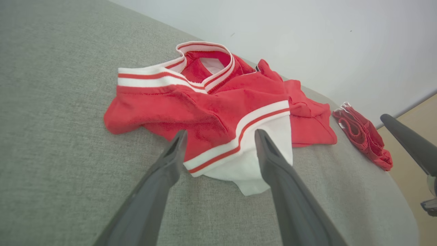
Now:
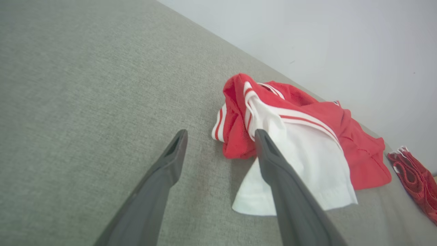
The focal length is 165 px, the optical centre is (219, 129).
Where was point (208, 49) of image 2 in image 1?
[106, 23]
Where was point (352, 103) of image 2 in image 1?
[299, 69]
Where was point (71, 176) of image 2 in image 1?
out of view
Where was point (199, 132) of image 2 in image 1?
[73, 122]
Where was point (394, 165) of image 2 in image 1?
[339, 122]
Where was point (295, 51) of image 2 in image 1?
[232, 21]
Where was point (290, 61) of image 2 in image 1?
[229, 32]
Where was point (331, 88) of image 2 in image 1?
[276, 57]
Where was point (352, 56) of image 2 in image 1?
[289, 19]
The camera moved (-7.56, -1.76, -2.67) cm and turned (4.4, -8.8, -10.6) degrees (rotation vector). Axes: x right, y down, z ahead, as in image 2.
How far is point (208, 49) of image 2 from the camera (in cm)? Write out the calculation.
In image 1: (106, 23)
Lens distortion: too large to triangulate
Depth ≈ 28.2 cm
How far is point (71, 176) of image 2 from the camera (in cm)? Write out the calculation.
In image 1: out of view, so can't triangulate
Depth ≈ 11.1 cm
